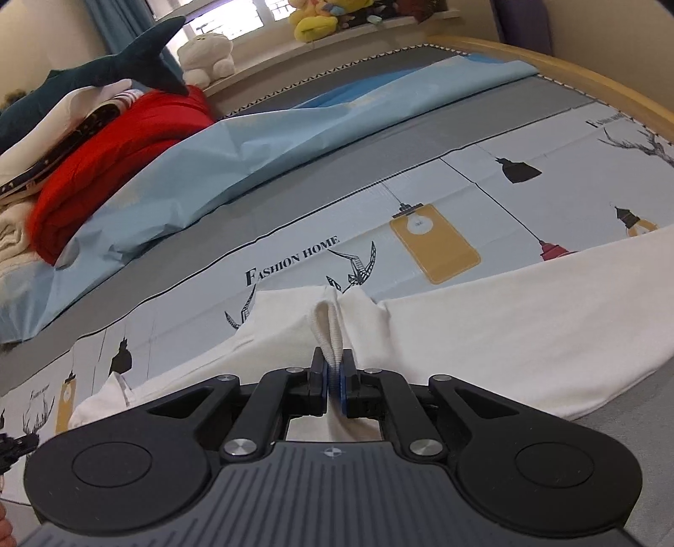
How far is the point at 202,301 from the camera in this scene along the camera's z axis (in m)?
0.39

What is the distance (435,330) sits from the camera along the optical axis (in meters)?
0.26

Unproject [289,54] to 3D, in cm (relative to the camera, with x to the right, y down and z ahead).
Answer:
(-15.7, -78.8, 86.9)

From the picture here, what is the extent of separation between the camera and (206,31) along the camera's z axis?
1.31 meters

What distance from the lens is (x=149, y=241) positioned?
571 millimetres

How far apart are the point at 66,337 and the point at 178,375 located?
1.428ft

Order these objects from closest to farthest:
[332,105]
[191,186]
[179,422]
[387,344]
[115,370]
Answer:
[179,422], [387,344], [115,370], [191,186], [332,105]

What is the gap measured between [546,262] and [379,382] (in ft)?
0.84

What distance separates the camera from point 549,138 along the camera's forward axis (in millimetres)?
370

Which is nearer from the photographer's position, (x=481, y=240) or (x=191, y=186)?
(x=481, y=240)

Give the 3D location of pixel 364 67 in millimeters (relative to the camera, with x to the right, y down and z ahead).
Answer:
(97, -705, 858)

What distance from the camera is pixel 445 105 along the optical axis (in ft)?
1.72

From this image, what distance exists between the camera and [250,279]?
1.258 ft

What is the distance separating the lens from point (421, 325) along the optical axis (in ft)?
0.88

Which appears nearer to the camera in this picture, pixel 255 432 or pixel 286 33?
pixel 255 432

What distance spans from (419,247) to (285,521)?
0.31m

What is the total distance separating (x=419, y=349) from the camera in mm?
254

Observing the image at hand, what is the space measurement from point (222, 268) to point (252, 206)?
0.13 meters

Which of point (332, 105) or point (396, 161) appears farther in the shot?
point (332, 105)

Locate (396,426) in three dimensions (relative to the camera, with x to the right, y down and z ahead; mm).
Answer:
(14, 32, 65)

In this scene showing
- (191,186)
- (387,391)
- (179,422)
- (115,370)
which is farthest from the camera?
(191,186)

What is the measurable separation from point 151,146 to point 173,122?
7.0 centimetres

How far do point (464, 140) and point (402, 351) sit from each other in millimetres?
358
